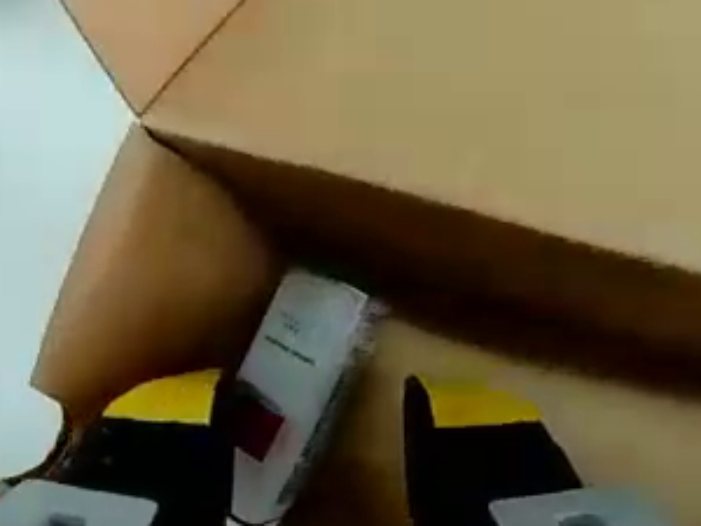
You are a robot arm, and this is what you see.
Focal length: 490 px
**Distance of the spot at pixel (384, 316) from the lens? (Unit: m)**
The spot at pixel (384, 316) sits about 0.154 metres away.

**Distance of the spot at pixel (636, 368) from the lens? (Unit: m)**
The spot at pixel (636, 368) sits about 0.126 metres away.

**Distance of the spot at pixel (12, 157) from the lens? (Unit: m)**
The spot at pixel (12, 157) sits about 0.254 metres away.

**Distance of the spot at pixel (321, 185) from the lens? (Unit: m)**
The spot at pixel (321, 185) sits about 0.083 metres away.

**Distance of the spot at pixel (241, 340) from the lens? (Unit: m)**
The spot at pixel (241, 340) sits about 0.141 metres away.

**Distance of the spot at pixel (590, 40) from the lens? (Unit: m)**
The spot at pixel (590, 40) sits about 0.079 metres away.

